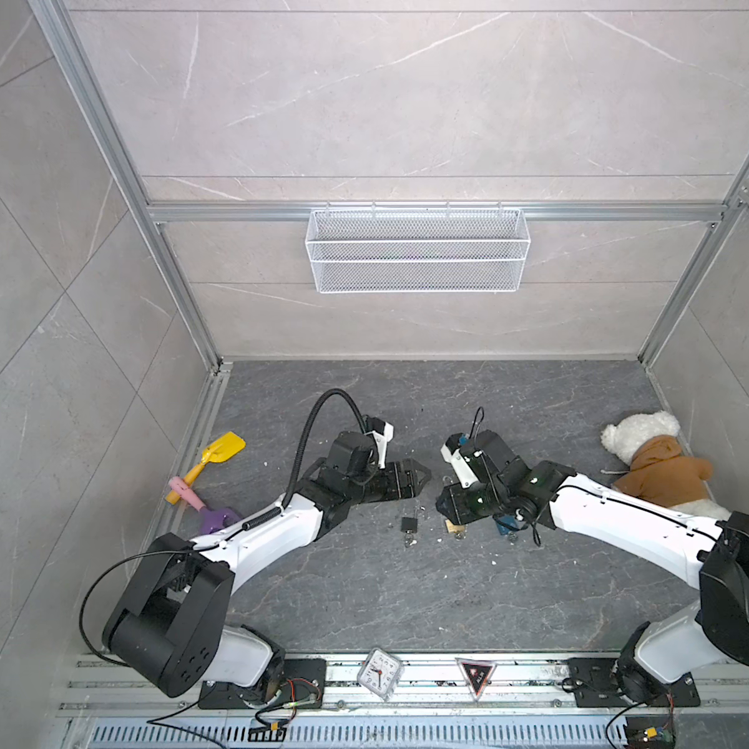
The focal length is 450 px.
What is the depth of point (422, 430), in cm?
108.9
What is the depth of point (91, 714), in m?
0.730
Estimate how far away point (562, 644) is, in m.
0.791
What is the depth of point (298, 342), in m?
1.236
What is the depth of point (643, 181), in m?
0.907
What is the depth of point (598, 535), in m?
0.557
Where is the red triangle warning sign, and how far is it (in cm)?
(479, 671), 76.0 cm
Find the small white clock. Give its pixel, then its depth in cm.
(381, 672), 74.6 cm
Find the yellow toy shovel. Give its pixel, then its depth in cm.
(231, 443), 105.6 cm
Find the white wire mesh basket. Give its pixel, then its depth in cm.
(345, 258), 95.6 cm
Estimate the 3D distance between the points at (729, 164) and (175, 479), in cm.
128.1
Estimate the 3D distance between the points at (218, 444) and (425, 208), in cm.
69.1
